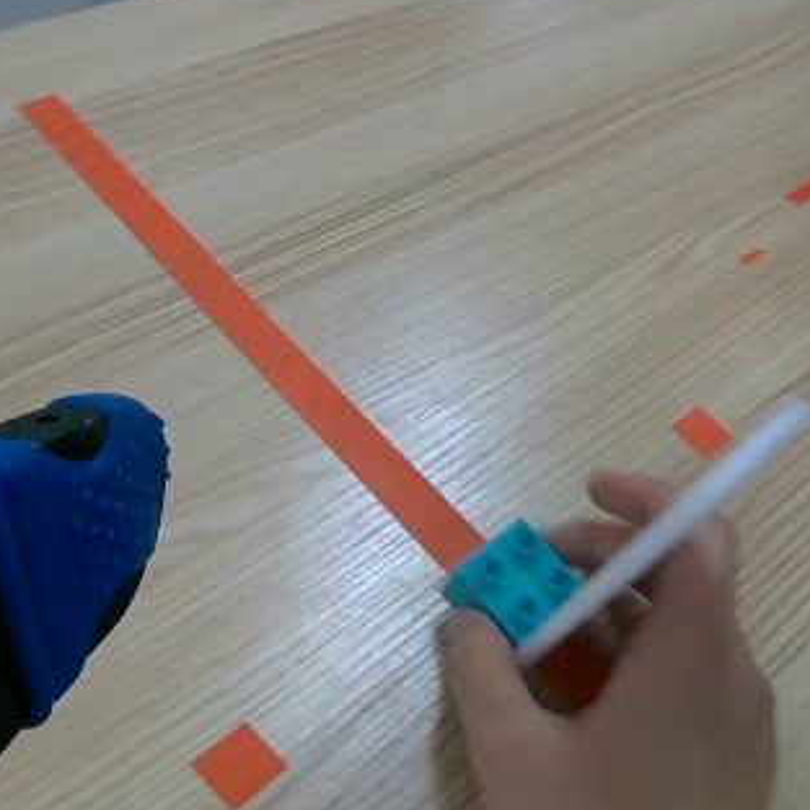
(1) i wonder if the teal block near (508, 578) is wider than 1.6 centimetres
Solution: Yes
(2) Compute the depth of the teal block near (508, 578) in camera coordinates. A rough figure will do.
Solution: 0.32 metres
